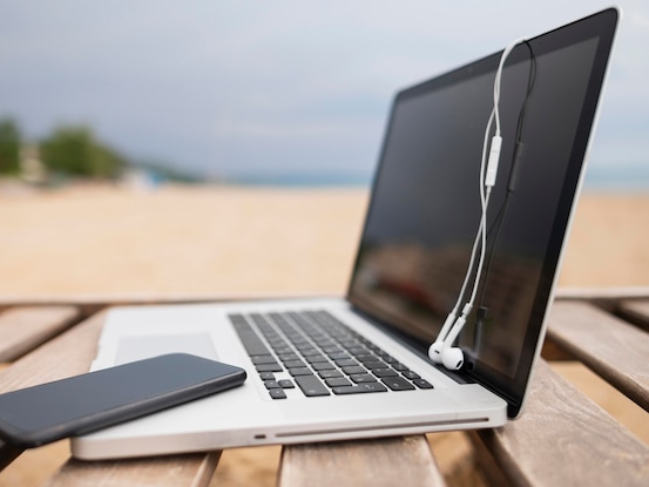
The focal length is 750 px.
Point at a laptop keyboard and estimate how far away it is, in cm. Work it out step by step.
Position in the image: (318, 356)
Opposite edges: (229, 318), (431, 386)
Size in pixels = sqrt((431 - 229)^2 + (386 - 318)^2) = 213 px
Actual size ≈ 13.5 cm
Distance = focal length * actual size / size in pixels = 750 * 13.5 / 213 = 47.5 cm
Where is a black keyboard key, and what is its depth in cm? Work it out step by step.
Position in the image: (359, 389)
Opposite edges: (333, 391), (385, 387)
Size in pixels = sqrt((385 - 333)^2 + (391 - 387)^2) = 52 px
Actual size ≈ 2.9 cm
Distance = focal length * actual size / size in pixels = 750 * 2.9 / 52 = 41.8 cm
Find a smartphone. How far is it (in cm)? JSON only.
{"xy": [101, 398], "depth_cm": 38.6}
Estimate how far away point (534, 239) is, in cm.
43.2
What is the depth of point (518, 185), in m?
0.459
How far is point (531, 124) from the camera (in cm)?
46.3
